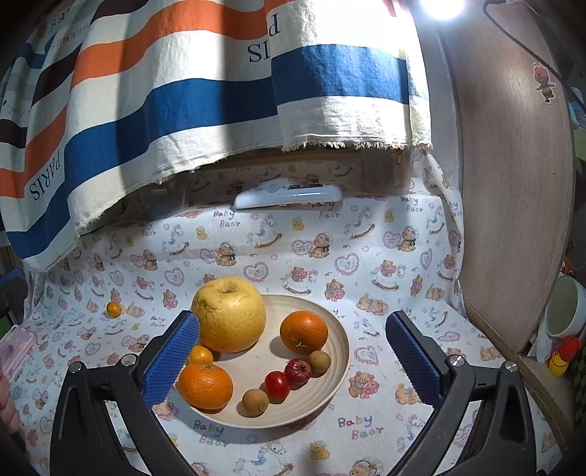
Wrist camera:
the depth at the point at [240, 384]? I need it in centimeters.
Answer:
19.1
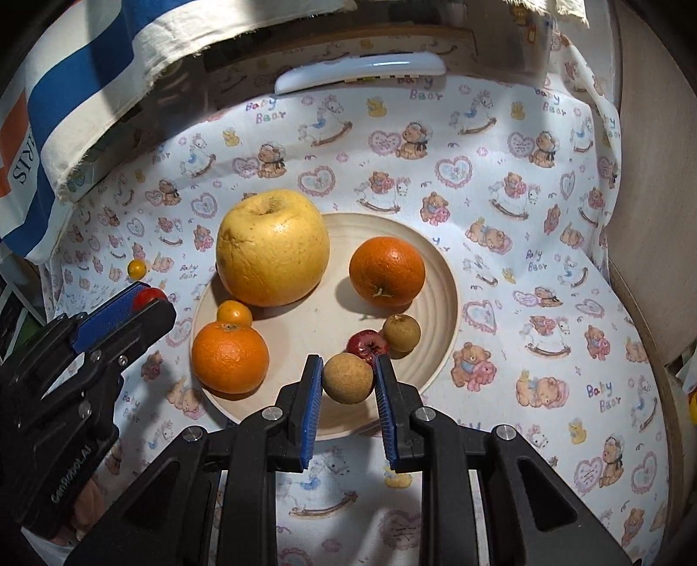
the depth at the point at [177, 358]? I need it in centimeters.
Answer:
19.5
